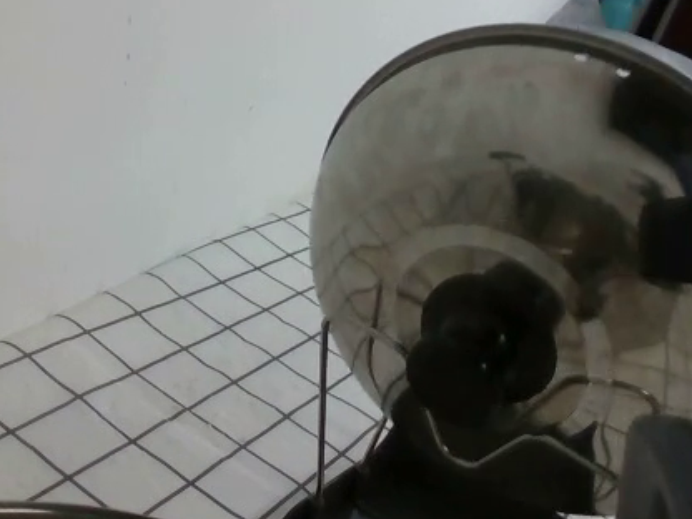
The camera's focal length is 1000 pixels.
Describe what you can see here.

A shiny round lid with a black knob is tilted up, with bent metal wire and a dark object near it. The surface around it is pale with a dark grid pattern, and there is a plain white wall behind. The lid's shiny surface shows blurry reflections.

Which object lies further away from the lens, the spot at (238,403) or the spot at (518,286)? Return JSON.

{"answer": "spot at (238,403)"}

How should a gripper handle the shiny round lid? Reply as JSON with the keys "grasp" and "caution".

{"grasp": "Close gently around the black knob in the middle of the lid", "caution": "Lift slowly so the lid does not slip or catch on the bent metal wire"}

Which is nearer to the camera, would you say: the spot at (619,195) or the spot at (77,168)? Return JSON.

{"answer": "spot at (619,195)"}

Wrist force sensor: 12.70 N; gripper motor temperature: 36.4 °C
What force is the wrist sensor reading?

12.70 N

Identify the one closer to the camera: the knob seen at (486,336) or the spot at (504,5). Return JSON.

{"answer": "knob seen at (486,336)"}

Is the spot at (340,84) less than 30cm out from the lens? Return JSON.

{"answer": false}

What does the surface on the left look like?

White with dark grid lines

